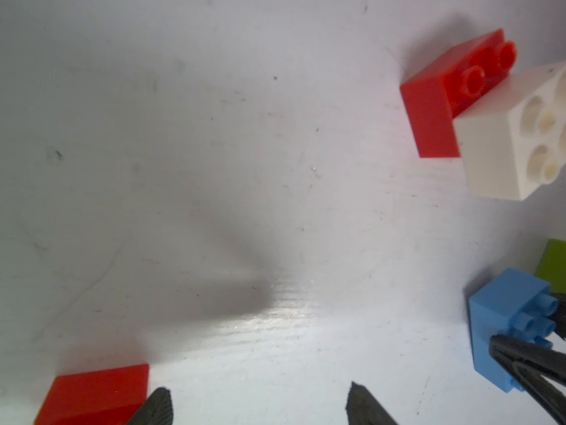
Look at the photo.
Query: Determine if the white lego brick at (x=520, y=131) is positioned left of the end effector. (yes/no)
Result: No
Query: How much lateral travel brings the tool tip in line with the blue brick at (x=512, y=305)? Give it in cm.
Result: right by 13.2
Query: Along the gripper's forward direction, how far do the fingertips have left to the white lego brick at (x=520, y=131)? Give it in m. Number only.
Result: 0.033
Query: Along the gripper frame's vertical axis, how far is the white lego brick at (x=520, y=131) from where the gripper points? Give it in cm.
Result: up by 7.8
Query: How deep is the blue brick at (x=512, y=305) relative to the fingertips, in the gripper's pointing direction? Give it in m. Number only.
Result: 0.054
